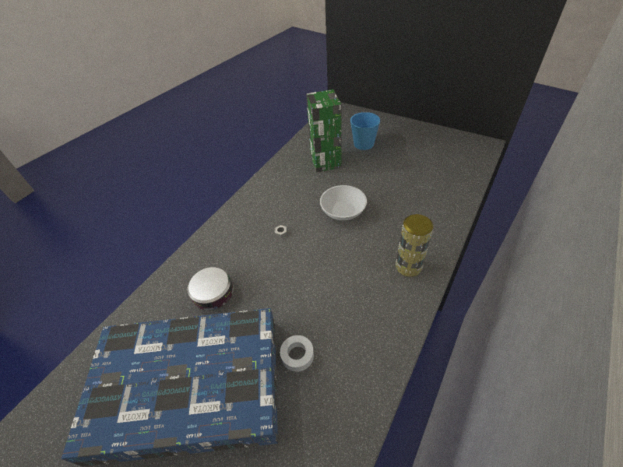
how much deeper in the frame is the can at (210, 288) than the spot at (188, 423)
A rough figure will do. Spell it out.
eighteen centimetres
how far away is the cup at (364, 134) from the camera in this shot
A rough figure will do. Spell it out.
ninety-eight centimetres
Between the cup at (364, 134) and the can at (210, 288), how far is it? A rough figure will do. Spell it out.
fifty-seven centimetres
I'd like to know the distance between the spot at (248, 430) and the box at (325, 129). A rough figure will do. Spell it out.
sixty-six centimetres
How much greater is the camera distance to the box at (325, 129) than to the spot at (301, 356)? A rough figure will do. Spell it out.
twenty-four centimetres
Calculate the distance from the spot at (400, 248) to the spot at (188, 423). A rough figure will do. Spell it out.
forty-six centimetres
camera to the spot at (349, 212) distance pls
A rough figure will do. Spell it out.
eighty-six centimetres
